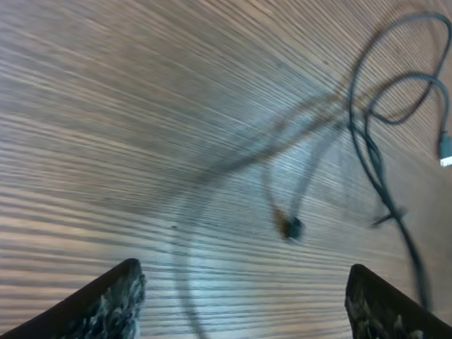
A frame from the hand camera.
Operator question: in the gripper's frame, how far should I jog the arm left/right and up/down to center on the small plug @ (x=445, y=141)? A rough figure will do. Right: 22 cm and down: 6 cm
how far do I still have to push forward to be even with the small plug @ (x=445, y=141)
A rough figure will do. 26 cm
